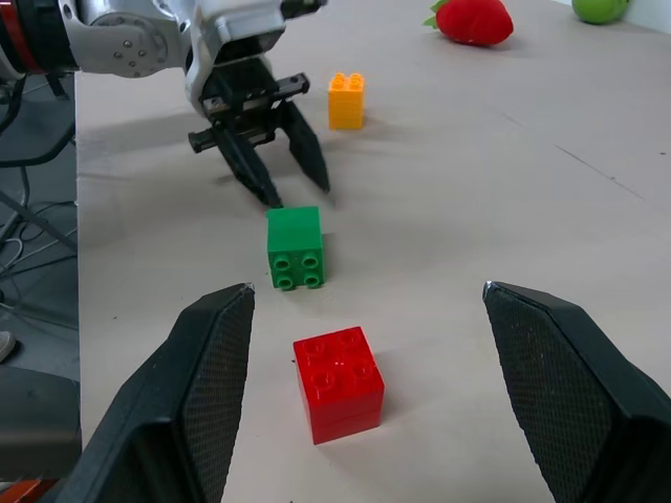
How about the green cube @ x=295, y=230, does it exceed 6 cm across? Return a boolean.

false

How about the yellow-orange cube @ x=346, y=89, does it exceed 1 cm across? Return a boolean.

true

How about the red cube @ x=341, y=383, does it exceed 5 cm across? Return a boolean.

false

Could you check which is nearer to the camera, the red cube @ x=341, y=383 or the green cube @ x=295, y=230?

The nearer one is the red cube.

